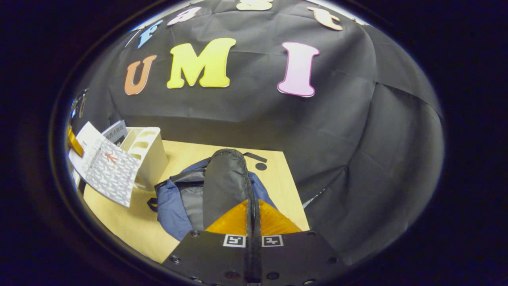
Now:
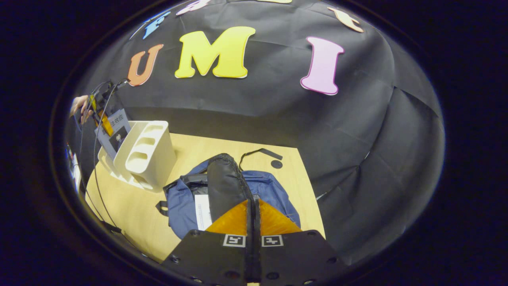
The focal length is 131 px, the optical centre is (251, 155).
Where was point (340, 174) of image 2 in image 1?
[328, 175]
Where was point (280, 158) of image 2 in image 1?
[264, 161]
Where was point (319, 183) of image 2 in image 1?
[310, 184]
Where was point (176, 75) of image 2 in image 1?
[168, 86]
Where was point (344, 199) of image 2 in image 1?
[335, 199]
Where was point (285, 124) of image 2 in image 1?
[268, 128]
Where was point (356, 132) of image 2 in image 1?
[339, 131]
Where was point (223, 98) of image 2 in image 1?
[209, 106]
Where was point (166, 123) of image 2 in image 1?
[158, 129]
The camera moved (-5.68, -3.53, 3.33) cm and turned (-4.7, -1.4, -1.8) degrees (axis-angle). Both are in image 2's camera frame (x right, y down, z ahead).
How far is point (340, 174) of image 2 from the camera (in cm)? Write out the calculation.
In image 1: (328, 175)
Lens distortion: too large to triangulate
Depth by eye ≈ 64.8 cm
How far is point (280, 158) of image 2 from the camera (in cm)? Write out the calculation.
In image 1: (264, 161)
Lens distortion: small
Corrected for the turn = (264, 161) rotated by (4.7, 1.4, 1.8) degrees = (267, 151)
Disparity in x = 267 − 280 = -13 px
Pixels from centre = 267 − 251 = 16 px
Depth = (focal length × move right − pixels from centre × move ahead) ÷ disparity = (131 × (-5.68) − 16 × 3.33) ÷ (-13) = (-744.08 − 53.28) ÷ (-13) = -797.36 ÷ (-13) = 61.3 cm
